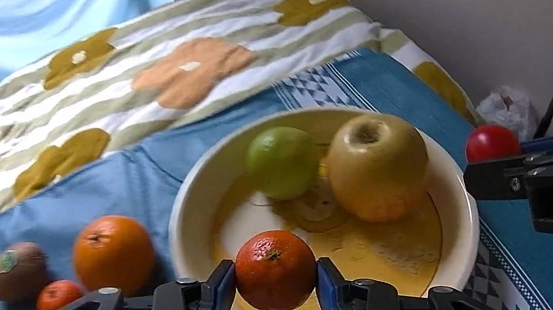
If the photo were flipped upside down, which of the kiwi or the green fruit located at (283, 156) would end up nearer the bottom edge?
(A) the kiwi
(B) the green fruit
B
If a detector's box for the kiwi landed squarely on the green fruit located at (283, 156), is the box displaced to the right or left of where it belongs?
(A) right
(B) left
A
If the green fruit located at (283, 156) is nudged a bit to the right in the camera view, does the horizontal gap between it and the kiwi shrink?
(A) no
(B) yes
A
